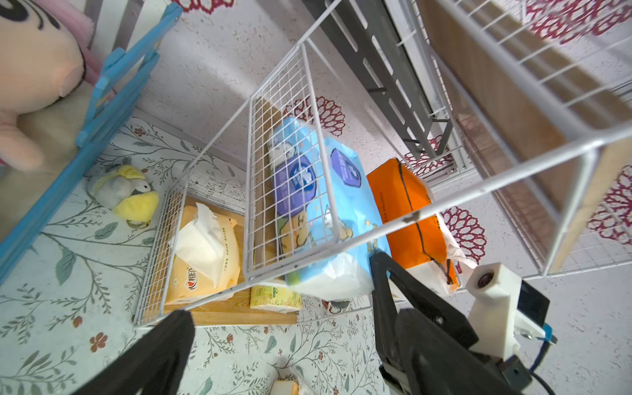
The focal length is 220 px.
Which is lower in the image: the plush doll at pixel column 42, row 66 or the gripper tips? In the image, the gripper tips appear lower than the plush doll at pixel column 42, row 66.
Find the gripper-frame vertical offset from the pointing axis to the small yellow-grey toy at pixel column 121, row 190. Shift 3.3 cm down.
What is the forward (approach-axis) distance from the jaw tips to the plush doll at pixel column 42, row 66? About 14.1 cm, forward only.
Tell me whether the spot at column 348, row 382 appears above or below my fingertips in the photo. In the photo, the spot at column 348, row 382 is below the fingertips.
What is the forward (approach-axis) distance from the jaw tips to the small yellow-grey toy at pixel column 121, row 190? About 19.3 cm, forward only.
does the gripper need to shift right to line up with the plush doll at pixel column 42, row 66 no
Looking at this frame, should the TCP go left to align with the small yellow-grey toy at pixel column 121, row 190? yes
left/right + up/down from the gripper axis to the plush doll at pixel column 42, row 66 It's 20.8 cm left and 9.6 cm up.
